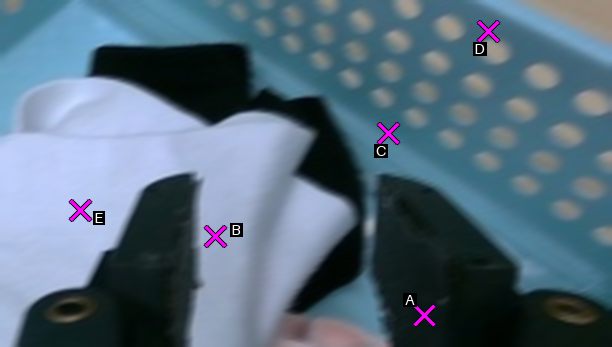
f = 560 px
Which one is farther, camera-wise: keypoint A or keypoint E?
Keypoint E.
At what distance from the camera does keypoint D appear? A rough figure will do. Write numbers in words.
Seventeen centimetres.
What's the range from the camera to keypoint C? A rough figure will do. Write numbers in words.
Twenty-three centimetres.
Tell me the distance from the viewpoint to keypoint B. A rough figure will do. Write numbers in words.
Sixteen centimetres.
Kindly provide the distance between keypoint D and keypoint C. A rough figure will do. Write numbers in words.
Seven centimetres.
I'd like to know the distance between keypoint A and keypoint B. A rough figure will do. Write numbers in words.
Eight centimetres.
